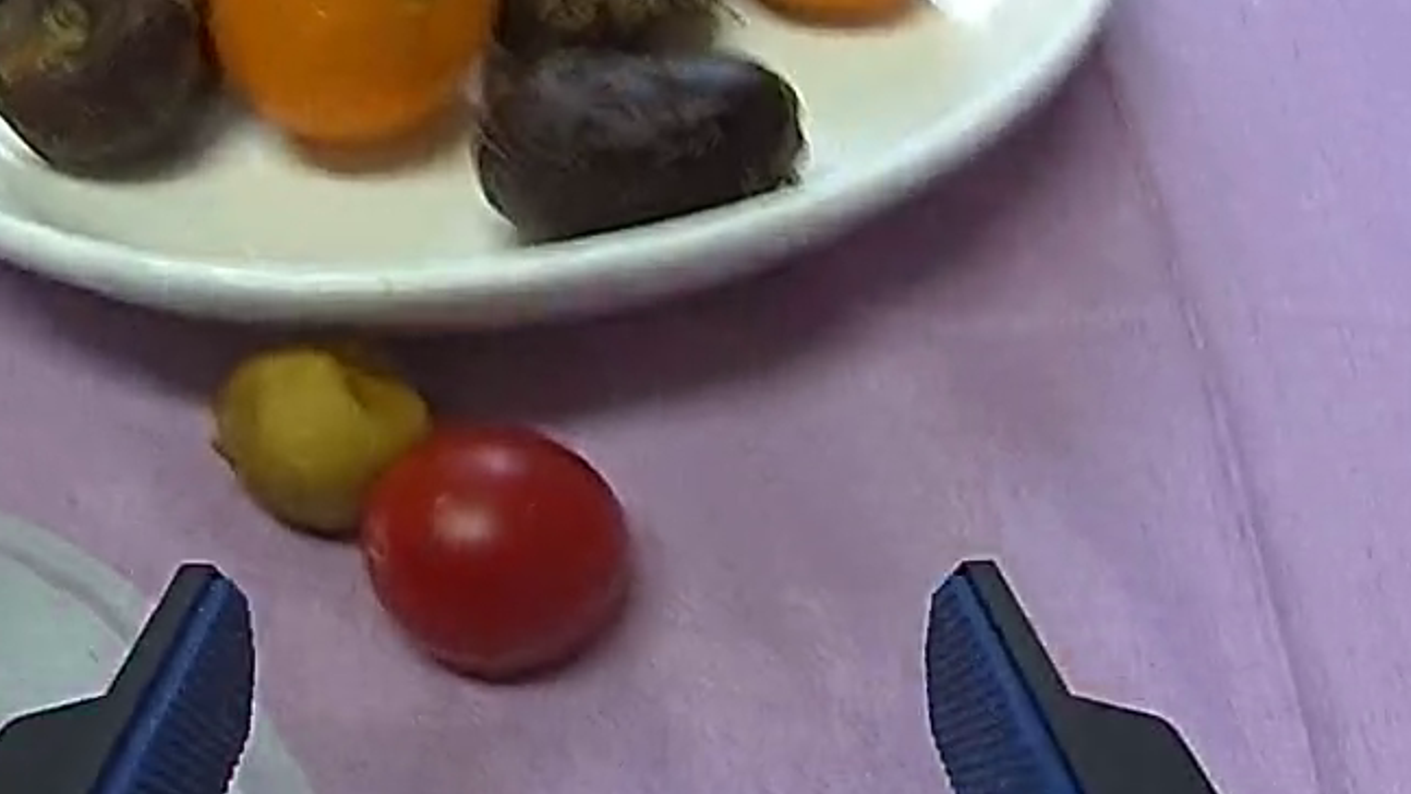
Not the length, the width: how wide is the red tomato at <496, 537>? (in metres) Answer in JSON.
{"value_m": 0.031}
Could you estimate how far the red tomato at <496, 537> is from the camera? (in metres) Answer in JSON.
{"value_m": 0.148}
